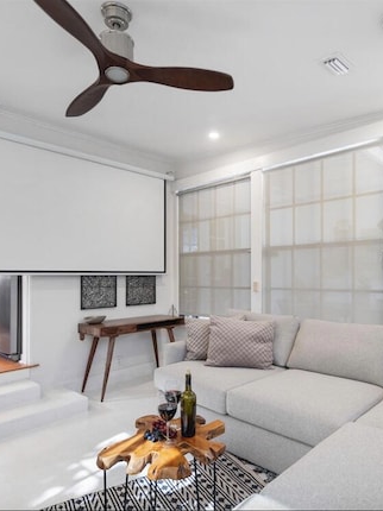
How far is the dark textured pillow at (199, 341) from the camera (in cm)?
293.9
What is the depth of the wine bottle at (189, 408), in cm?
172.5
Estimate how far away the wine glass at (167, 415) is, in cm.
173.5
